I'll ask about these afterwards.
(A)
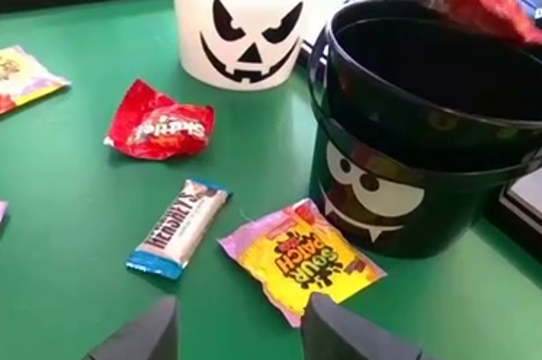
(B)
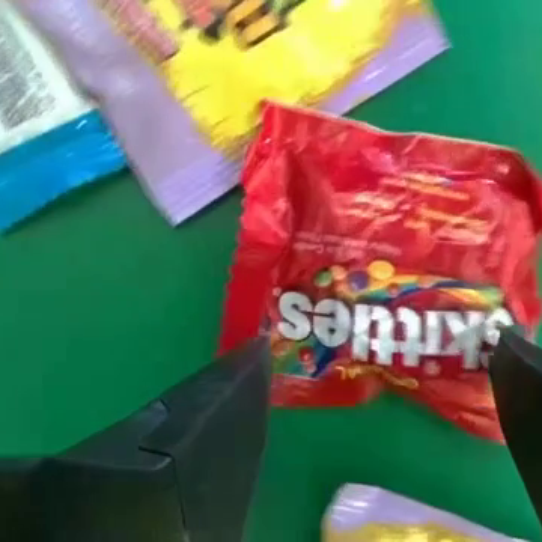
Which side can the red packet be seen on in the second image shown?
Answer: right
